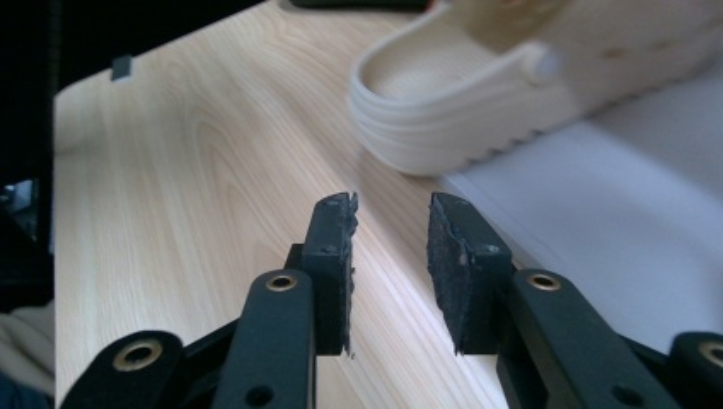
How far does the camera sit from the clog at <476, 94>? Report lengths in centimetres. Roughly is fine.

about 19 centimetres

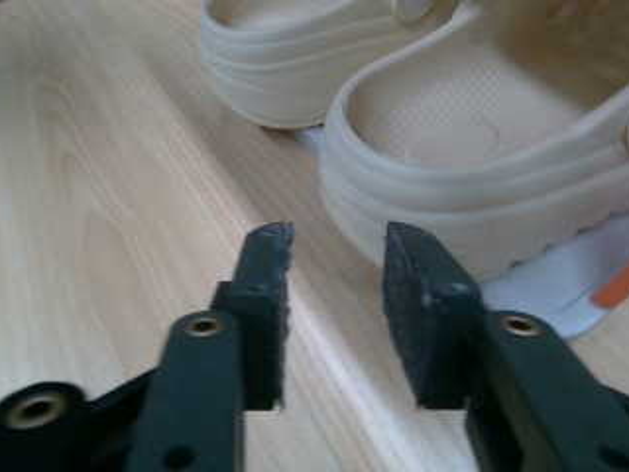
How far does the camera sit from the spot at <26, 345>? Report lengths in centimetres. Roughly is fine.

about 18 centimetres

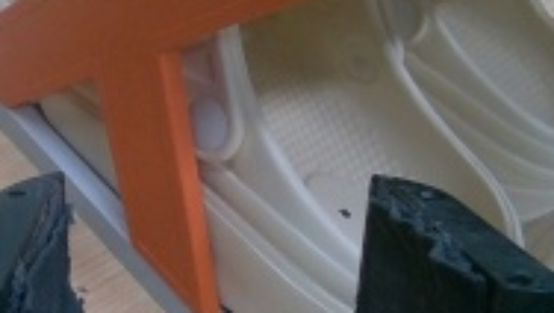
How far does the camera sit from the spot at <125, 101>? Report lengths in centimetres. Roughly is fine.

about 18 centimetres

